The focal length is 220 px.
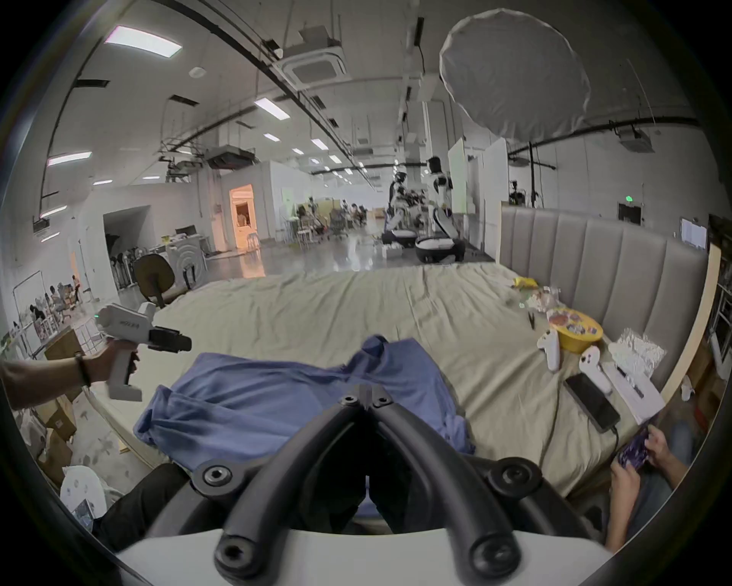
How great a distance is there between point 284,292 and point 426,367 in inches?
29.28

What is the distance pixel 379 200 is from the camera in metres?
7.165

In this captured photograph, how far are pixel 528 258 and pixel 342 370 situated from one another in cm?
95.2

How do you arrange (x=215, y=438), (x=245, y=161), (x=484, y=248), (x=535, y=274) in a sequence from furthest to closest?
1. (x=245, y=161)
2. (x=484, y=248)
3. (x=535, y=274)
4. (x=215, y=438)

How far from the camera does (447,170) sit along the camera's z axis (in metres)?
5.075

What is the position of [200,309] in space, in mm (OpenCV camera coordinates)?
(-798, 77, 845)

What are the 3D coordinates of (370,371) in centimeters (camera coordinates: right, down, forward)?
(0.8, 16.7, 44.7)

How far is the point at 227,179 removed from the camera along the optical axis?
6.070m

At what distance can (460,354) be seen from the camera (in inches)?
18.75

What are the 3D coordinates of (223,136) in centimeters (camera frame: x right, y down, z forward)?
(-481.2, -529.3, 497.9)

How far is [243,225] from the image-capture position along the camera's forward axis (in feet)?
22.073

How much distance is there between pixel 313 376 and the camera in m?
0.435

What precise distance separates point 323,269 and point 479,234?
109.68 inches

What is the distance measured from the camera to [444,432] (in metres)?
0.284

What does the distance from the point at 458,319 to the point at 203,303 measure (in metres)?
1.166

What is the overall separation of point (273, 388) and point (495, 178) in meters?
3.376

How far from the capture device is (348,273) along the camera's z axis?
1.168 m

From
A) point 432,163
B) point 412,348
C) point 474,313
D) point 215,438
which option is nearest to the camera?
point 215,438

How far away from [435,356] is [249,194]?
8162mm

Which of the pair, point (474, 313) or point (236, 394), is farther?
point (474, 313)

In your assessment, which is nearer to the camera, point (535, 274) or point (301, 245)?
point (535, 274)

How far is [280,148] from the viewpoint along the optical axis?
6.286 m

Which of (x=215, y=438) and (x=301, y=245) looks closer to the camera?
(x=215, y=438)
